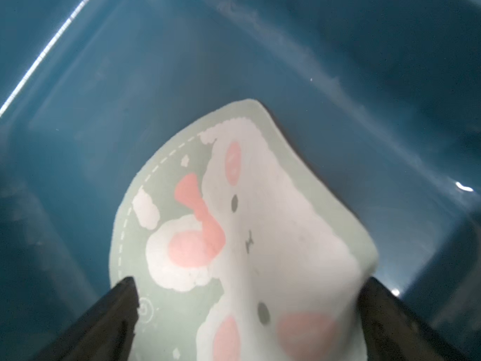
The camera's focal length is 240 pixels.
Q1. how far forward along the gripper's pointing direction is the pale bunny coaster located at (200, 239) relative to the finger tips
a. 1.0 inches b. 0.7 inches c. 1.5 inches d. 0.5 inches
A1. c

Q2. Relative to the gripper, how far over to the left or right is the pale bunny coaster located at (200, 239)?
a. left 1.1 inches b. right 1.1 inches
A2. a

